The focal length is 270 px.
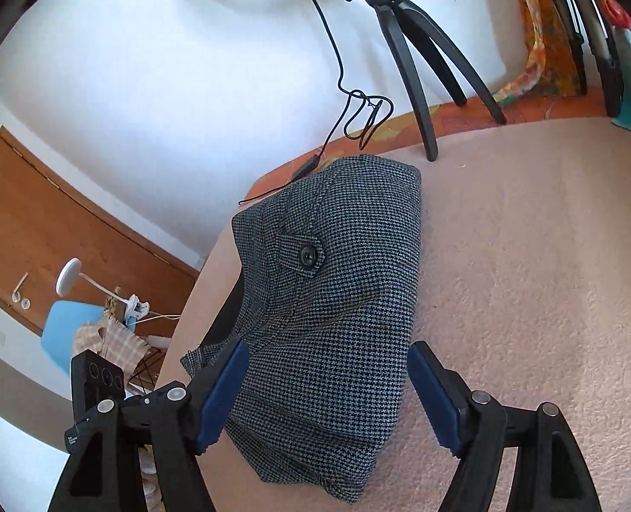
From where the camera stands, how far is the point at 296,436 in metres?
0.125

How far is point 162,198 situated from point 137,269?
57.3cm

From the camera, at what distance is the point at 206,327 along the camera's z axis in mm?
377

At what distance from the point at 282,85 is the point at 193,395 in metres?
0.427

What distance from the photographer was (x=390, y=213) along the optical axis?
0.584 feet

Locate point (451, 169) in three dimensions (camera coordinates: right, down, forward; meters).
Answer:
(0.124, -0.081, 0.213)

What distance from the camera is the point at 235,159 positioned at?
585mm

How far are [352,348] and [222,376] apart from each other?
0.255 feet

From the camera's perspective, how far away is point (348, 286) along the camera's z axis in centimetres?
16.2

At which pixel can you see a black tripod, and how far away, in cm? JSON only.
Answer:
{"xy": [407, 64], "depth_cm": 17.9}

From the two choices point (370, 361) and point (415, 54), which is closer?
point (370, 361)

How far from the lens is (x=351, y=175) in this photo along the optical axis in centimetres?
19.9

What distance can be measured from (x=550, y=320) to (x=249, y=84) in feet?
1.594

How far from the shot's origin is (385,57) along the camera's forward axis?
26.0cm

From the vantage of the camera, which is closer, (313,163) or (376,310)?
(376,310)

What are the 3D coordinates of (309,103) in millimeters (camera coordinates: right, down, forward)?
(-11, -245, 377)

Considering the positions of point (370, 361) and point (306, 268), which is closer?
point (370, 361)

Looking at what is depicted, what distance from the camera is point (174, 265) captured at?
5.005 ft

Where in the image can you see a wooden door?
(63,239)
